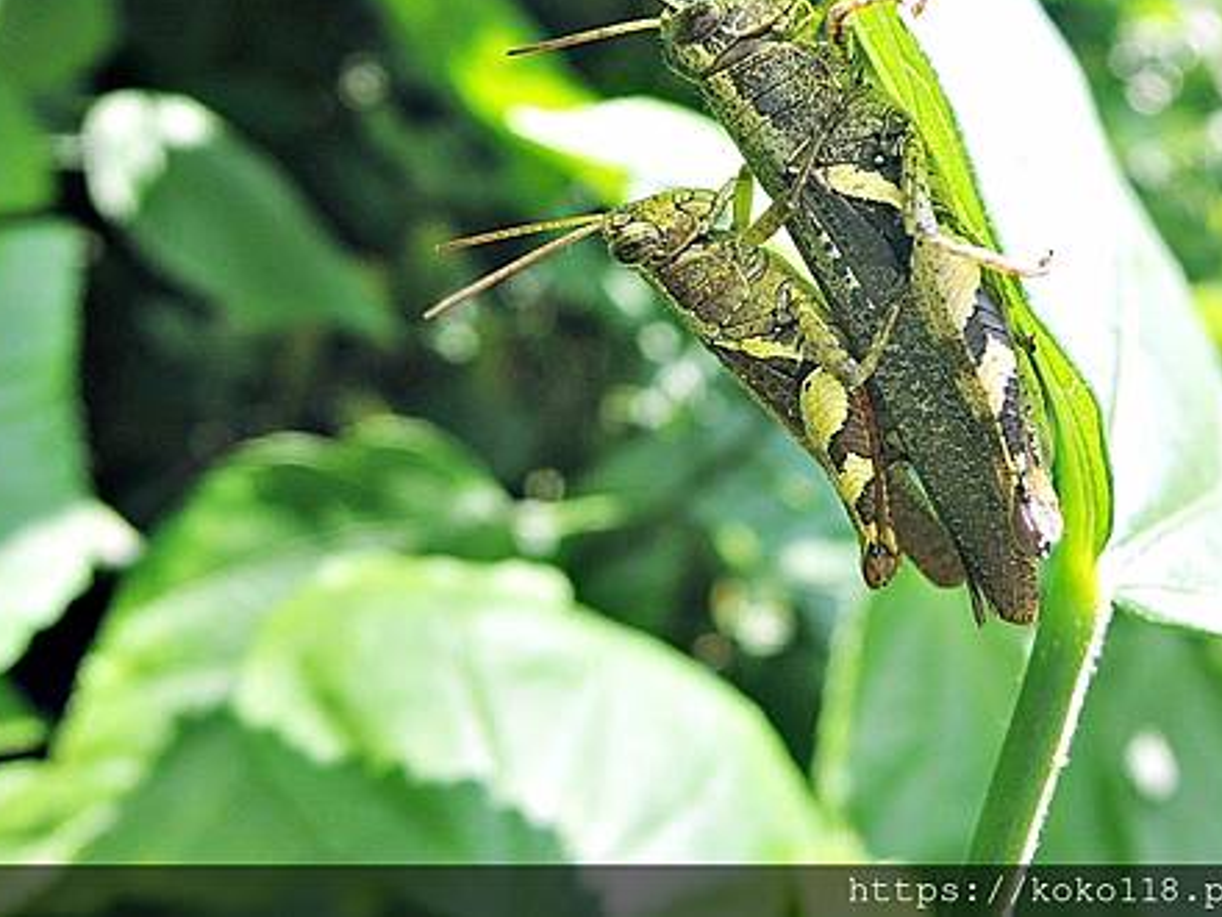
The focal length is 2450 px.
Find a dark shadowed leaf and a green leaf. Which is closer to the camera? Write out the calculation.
Dark shadowed leaf: pixel (220, 218), depth ≈ 36.8 cm
Green leaf: pixel (487, 734), depth ≈ 25.8 cm
Compare the depths: 25.8 < 36.8
Closer: green leaf
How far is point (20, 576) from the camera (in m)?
0.290
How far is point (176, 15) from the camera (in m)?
0.422
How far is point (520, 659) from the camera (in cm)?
26.6
